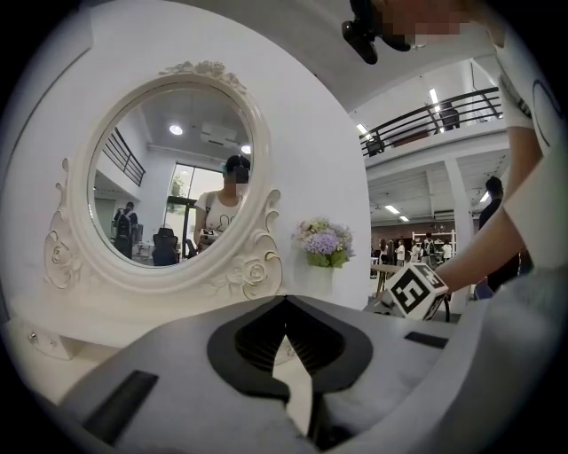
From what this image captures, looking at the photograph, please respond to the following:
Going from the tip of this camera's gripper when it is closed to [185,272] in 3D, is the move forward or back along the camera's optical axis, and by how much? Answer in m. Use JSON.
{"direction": "forward", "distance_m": 0.127}

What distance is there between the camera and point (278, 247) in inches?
15.07

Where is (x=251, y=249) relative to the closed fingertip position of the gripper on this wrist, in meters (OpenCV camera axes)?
(-0.094, 0.002, 0.222)

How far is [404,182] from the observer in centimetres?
235.4

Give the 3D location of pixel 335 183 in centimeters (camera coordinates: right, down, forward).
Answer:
(23.3, -21.2, 59.0)

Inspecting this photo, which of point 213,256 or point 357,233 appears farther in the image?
point 357,233

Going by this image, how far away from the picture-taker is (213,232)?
29.9 centimetres

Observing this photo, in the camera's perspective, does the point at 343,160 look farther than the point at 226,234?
Yes

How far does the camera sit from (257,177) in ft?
1.130

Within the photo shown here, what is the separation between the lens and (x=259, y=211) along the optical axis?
340 mm

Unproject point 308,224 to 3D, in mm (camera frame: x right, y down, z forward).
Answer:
(77, -11, 443)

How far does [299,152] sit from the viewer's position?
0.471 metres

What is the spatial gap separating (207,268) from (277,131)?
479 mm

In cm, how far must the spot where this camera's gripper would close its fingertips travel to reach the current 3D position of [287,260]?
29.6

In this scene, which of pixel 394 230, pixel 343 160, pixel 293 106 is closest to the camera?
pixel 293 106

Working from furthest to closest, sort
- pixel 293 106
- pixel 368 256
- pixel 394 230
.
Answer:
1. pixel 394 230
2. pixel 368 256
3. pixel 293 106

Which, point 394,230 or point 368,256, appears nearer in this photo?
point 368,256

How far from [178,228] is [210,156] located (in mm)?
213

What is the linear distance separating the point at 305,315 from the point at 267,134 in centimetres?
45.9

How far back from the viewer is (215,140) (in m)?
0.328

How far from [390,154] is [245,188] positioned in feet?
10.089

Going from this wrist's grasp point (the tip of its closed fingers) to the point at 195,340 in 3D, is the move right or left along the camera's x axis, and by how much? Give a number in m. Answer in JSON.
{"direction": "left", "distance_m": 0.048}

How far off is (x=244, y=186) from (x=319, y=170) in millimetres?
338

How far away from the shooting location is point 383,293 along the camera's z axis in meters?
0.195

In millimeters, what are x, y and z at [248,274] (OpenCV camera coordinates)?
(-89, 115, 313)

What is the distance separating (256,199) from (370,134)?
397.8 centimetres

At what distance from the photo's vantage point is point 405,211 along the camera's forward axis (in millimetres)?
4086
